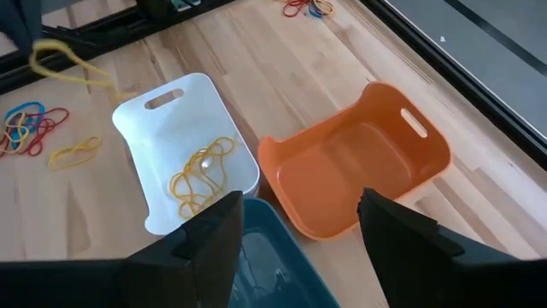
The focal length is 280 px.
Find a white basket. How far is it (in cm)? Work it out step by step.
Location: (166, 132)
Opposite edges: (137, 171), (236, 127)
Apparent size = sqrt((236 - 137)^2 + (171 - 127)^2) = 108 px
Real size ≈ 15.4 cm
Distance = focal length * real size / apparent size = 280 * 15.4 / 108 = 39.9 cm
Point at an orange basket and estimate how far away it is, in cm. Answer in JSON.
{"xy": [377, 148], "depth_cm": 40.7}
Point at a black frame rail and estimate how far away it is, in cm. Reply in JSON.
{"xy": [487, 103], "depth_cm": 41.4}
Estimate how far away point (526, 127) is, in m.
0.393
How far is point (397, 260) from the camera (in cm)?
7.7
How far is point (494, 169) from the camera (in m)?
0.386
